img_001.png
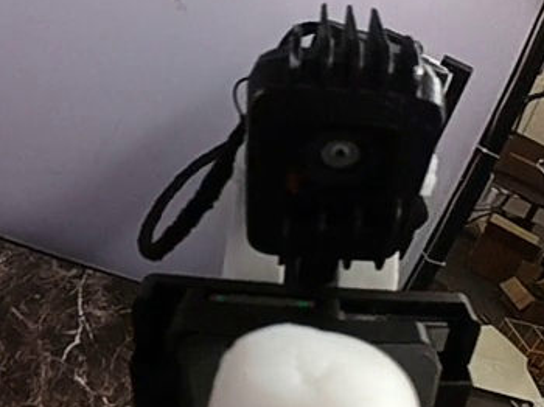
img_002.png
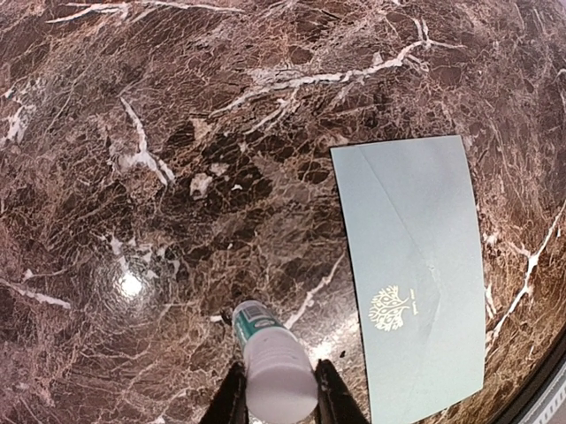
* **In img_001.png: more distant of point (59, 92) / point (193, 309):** point (59, 92)
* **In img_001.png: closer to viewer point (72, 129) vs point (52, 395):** point (52, 395)
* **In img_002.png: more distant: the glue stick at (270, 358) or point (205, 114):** point (205, 114)
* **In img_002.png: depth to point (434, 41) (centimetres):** 20
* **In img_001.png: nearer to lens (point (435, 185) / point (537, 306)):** point (435, 185)
